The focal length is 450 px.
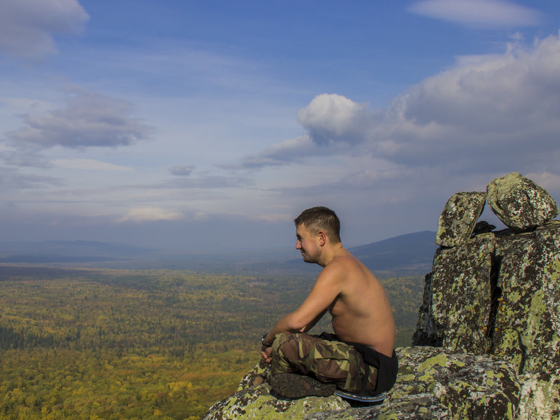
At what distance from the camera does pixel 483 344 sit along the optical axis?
11306 mm

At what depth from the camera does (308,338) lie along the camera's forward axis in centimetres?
586

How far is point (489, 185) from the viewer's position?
1329cm

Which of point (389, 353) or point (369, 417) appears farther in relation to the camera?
point (389, 353)

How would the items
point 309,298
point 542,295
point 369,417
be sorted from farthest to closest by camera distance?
1. point 542,295
2. point 309,298
3. point 369,417

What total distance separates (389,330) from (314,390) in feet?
4.26

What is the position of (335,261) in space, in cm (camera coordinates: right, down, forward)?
(72, 71, 615)

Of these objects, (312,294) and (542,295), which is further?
(542,295)

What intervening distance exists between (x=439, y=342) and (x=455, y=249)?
245cm

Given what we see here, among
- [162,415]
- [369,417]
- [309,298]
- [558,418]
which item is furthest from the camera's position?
[162,415]

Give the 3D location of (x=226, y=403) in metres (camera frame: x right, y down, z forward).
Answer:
(-0.80, 2.85, 6.46)

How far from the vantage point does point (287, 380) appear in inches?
238

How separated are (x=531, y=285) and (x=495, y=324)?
47.8 inches

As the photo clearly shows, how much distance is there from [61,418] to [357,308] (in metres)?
83.2

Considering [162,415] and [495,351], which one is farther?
[162,415]

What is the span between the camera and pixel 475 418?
5190mm

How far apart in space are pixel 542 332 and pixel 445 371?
5.02 meters

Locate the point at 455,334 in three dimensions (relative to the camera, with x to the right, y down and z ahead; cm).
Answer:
(424, 308, 1158)

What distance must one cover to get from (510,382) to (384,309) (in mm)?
2012

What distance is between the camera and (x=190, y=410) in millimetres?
71928

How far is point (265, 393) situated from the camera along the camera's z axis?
6368 mm

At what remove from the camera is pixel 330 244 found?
6509 millimetres

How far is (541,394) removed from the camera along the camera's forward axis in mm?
9015
